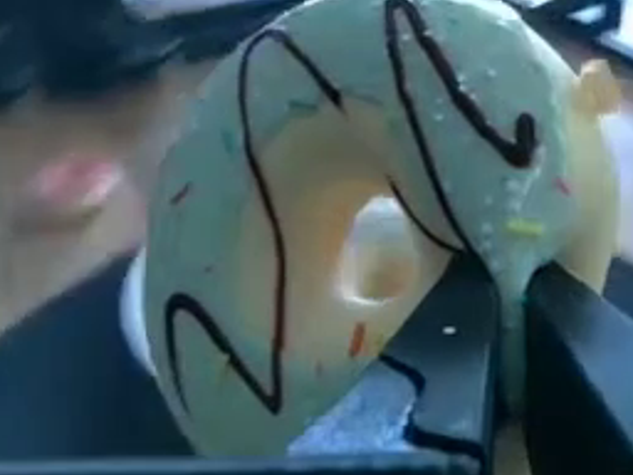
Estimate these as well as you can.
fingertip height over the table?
8.3 inches
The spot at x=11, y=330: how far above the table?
0.0 inches
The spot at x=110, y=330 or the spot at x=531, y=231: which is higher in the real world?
the spot at x=531, y=231
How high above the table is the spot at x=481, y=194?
8.8 inches
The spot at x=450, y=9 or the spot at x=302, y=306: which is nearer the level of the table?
the spot at x=302, y=306
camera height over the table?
11.2 inches
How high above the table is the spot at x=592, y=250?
8.5 inches
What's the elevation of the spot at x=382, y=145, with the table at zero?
8.8 inches
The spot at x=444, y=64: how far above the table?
9.3 inches
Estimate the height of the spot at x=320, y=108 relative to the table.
8.9 inches
